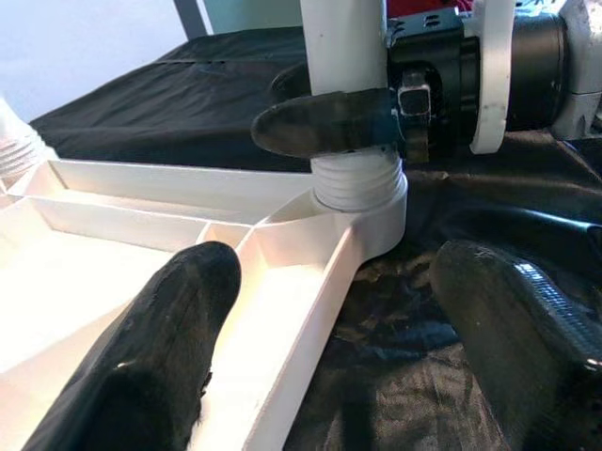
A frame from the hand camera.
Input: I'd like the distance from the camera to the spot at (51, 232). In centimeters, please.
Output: Close to 29.0 cm.
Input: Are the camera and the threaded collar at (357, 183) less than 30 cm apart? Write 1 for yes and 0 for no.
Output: 1
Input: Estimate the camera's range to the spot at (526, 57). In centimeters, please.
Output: Looks like 13.7 cm.
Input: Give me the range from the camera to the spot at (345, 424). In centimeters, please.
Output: Somewhere near 14.9 cm.
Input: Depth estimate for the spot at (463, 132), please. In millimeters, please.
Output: Looks like 154 mm.
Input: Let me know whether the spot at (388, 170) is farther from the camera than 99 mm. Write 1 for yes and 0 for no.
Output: 1
